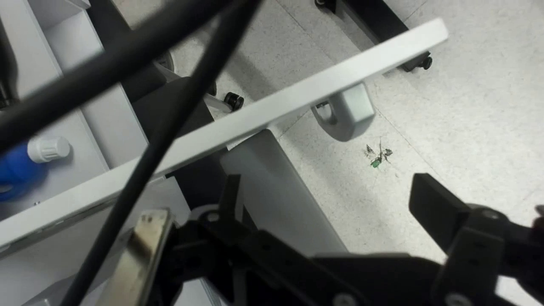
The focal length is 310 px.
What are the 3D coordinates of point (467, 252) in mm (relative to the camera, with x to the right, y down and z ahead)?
(55, 28, 88)

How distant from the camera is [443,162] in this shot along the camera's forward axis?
920 millimetres

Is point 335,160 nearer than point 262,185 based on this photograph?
No

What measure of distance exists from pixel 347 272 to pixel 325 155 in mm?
857

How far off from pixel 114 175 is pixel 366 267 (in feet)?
0.349

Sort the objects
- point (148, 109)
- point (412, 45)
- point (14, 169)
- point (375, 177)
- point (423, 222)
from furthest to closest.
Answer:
point (375, 177) > point (148, 109) > point (14, 169) > point (423, 222) > point (412, 45)

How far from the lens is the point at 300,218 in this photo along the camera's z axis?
286 mm

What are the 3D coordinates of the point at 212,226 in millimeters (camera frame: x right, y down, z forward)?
(-20, 26, 108)

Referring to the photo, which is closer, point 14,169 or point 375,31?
point 14,169

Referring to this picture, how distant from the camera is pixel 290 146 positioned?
935 millimetres

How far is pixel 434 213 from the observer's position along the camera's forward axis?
0.139 meters

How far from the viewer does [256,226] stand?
285mm

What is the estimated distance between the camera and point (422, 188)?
0.488 feet

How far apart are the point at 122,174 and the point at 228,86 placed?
0.830 meters

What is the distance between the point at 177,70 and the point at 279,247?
3.073ft

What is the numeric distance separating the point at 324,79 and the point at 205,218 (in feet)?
0.241

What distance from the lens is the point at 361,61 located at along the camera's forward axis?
12.8 centimetres

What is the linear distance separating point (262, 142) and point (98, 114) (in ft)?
0.855

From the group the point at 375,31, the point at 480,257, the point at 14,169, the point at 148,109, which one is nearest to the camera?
the point at 480,257

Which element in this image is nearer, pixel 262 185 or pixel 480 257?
pixel 480 257

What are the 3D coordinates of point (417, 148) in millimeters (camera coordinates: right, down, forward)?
(432, -14, 921)

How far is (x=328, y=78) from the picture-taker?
130mm

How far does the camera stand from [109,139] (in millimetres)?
409
